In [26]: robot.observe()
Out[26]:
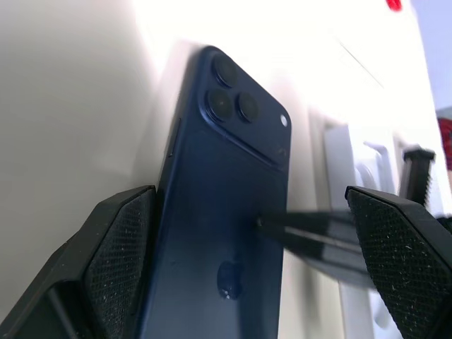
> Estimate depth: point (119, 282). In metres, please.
0.069 metres
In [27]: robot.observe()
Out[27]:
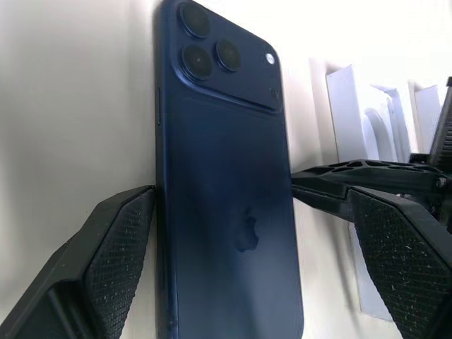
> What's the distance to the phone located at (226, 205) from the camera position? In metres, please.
0.109 metres
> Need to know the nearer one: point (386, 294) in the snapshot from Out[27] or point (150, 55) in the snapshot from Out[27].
point (386, 294) in the snapshot from Out[27]
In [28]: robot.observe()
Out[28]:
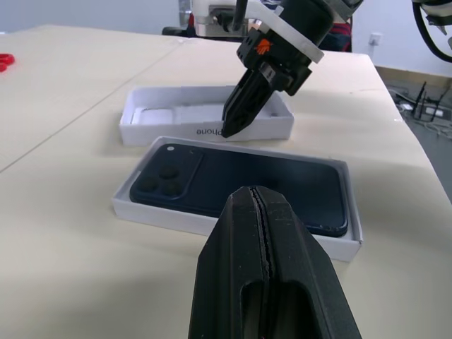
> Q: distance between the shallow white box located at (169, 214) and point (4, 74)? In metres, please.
0.438 metres
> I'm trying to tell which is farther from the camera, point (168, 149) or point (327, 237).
point (168, 149)
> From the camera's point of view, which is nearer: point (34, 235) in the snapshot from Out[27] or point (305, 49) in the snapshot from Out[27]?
point (34, 235) in the snapshot from Out[27]
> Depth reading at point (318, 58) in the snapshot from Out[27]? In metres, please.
0.204 metres
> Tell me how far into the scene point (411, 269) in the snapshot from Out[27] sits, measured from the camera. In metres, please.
0.067 metres
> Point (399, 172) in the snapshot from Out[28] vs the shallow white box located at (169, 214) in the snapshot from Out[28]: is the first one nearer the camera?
nope
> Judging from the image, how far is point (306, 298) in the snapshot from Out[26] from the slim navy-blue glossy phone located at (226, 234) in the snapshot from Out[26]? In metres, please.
0.092 metres
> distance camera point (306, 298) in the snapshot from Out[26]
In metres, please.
0.173 metres
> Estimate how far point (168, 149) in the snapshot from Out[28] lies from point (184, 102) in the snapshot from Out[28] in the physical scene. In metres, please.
0.133 metres
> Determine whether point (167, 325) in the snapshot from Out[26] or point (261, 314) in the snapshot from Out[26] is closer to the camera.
point (167, 325) in the snapshot from Out[26]
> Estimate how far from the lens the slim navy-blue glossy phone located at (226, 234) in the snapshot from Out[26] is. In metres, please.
0.117 metres
